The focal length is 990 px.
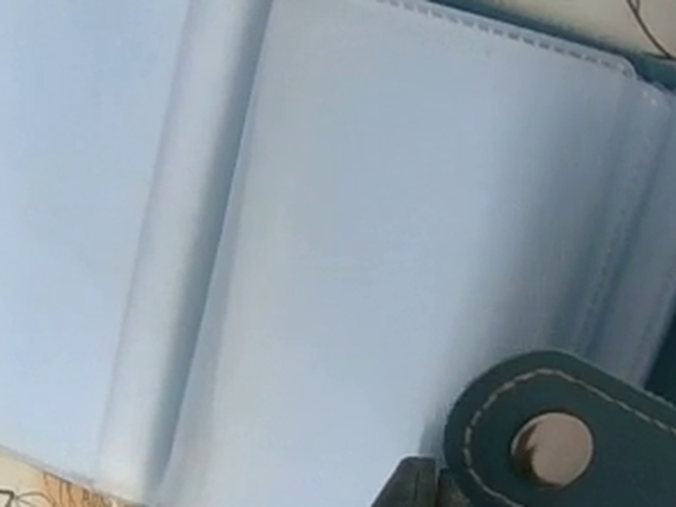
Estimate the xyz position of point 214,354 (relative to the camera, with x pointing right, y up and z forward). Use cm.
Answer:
(-1.9, -1.6, 15.9)

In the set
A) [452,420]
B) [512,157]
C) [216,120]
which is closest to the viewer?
[452,420]

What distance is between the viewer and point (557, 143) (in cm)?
12.8

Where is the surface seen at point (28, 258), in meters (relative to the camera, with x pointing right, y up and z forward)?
(-0.051, -0.001, 0.172)

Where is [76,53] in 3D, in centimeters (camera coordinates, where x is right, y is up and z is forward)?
(-3.9, 3.0, 15.9)

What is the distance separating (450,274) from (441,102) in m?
0.023

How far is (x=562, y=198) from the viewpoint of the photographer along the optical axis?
0.129 m

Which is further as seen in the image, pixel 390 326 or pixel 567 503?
pixel 390 326

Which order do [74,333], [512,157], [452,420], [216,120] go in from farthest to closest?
[74,333]
[216,120]
[512,157]
[452,420]

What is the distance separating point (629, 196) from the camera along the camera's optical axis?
0.127 meters

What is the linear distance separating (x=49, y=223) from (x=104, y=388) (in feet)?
0.096

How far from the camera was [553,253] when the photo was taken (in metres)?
0.131

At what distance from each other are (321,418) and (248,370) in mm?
14

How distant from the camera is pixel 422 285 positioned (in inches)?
5.51

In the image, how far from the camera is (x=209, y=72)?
152 mm

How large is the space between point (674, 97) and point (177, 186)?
7.5 cm

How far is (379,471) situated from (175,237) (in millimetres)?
48

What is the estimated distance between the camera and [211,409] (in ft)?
0.529

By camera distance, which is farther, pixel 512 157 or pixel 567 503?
pixel 512 157

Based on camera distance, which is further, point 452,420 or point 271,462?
point 271,462

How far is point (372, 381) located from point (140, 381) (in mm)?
43

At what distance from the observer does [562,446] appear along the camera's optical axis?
0.360 ft

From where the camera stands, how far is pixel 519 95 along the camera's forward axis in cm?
12.9
